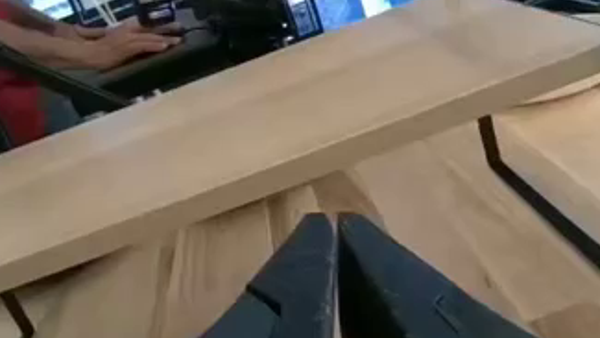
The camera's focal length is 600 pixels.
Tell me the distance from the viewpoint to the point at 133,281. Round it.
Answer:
20 inches
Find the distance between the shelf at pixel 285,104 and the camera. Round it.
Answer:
12 inches
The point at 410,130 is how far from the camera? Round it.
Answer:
10 inches
